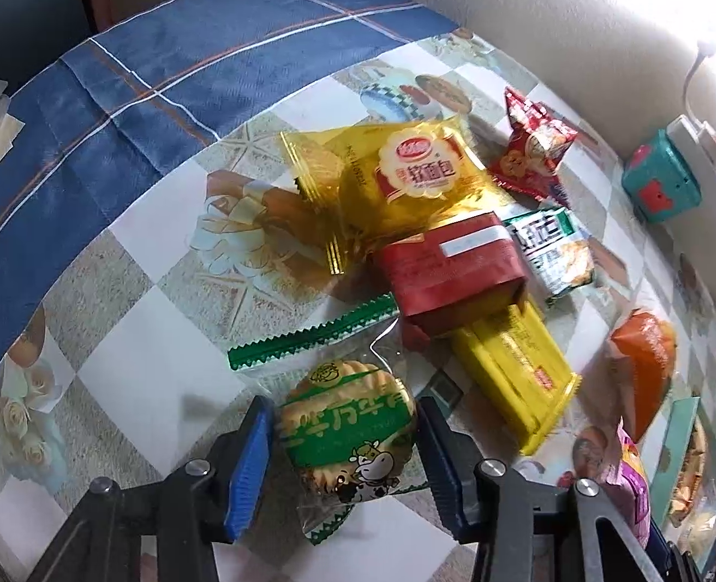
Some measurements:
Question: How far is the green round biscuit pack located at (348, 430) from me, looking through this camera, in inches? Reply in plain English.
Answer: The z-distance from the camera to the green round biscuit pack located at (348, 430) is 4.0 inches.

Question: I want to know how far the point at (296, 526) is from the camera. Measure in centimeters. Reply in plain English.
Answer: The point at (296, 526) has a depth from the camera of 12.0 centimeters.

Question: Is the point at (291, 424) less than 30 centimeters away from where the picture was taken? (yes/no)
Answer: yes

